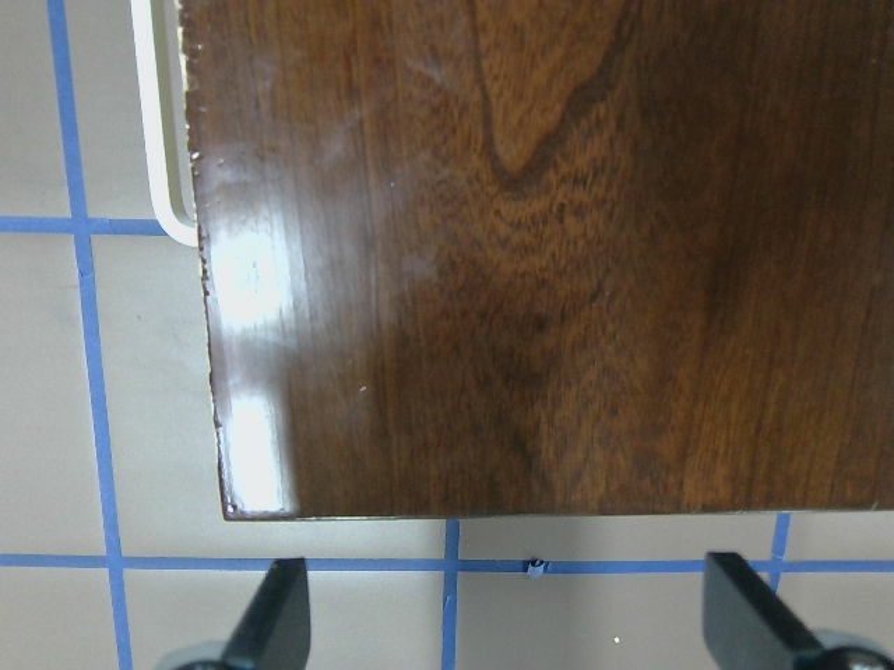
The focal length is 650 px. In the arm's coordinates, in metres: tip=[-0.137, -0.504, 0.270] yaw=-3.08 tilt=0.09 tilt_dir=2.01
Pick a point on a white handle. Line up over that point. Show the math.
White handle: at (159, 136)
Going straight down, the gripper lands at: (479, 457)
Gap right in the picture ≈ -0.121 m
Gap up in the picture ≈ 0.119 m
Picture right, in the arm's axes = (cos(yaw), sin(yaw)) = (cos(-3.08), sin(-3.08)) = (-0.998, -0.062)
Picture up, in the arm's axes = (-sin(yaw), cos(yaw)) = (0.062, -0.998)
Move = gap right · picture right + gap up · picture up = -0.121 · (-0.998, -0.062) + 0.119 · (0.062, -0.998) = (0.128, -0.111) m
Goal = tip + move = (-0.137, -0.504) + (0.128, -0.111) = (-0.009, -0.615) m
Length of the move = √(0.128² + (-0.111)²) = 0.169 m
Lined up before moving (within 0.02 m)? 0.169 ≥ 0.02, so no
